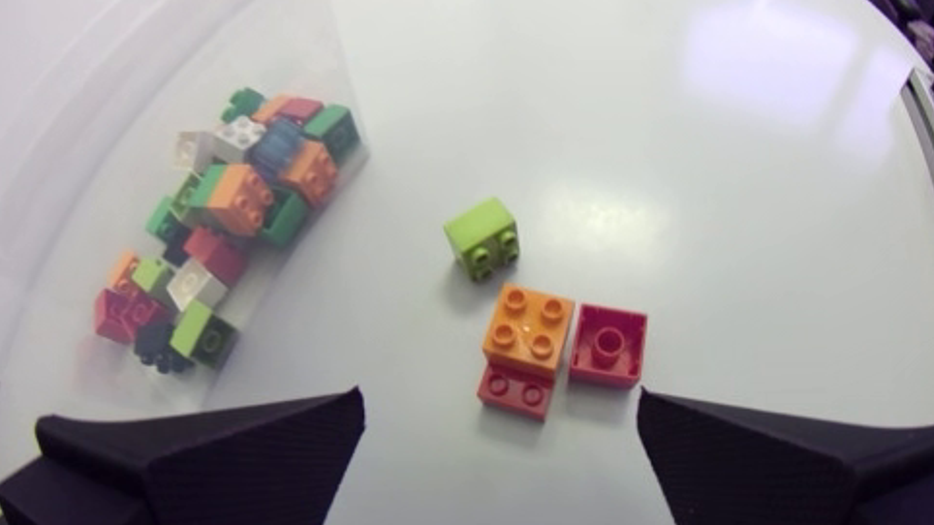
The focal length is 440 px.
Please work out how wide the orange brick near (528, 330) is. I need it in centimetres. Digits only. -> 3.1
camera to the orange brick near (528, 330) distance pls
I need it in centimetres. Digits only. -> 18.0
